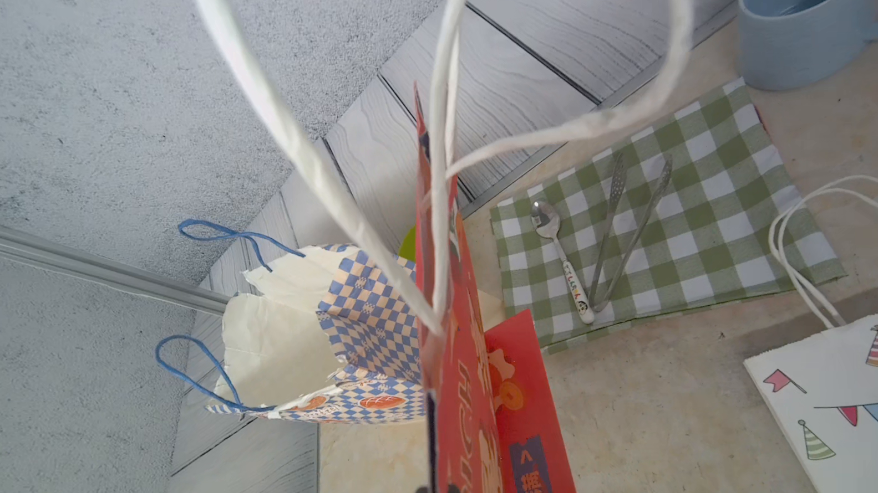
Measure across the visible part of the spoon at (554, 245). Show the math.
Actual size ≈ 16.8 cm
Edges: (539, 200), (582, 321)
Size in pixels = sqrt((582 - 539)^2 + (321 - 200)^2) = 128 px
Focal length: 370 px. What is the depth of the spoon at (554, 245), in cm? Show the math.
Distance = focal length * actual size / size in pixels = 370 * 16.8 / 128 = 48.6 cm
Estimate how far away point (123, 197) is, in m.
0.566
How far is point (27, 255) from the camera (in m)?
0.556
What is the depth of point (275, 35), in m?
0.493
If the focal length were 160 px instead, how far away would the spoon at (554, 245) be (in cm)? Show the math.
Distance = focal length * actual size / size in pixels = 160 * 16.8 / 128 = 21.0 cm
